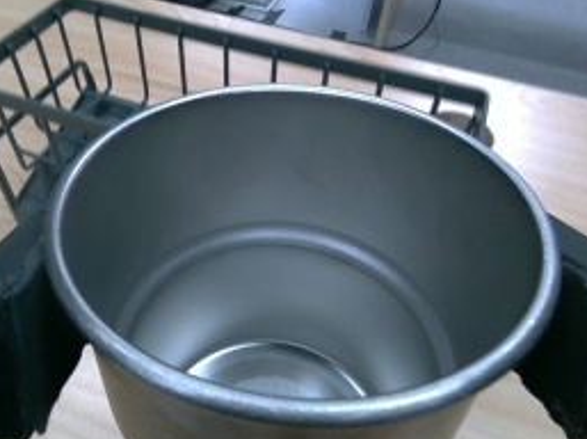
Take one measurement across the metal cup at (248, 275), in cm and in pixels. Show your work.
Actual size ≈ 6.5 cm
Edge pixels: (54, 278), (558, 271)
Size in the image = √((558 − 54)² + (278 − 271)²) = 504 px
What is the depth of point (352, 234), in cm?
11.1
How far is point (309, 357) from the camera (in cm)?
12.9
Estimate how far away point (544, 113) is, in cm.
37.9
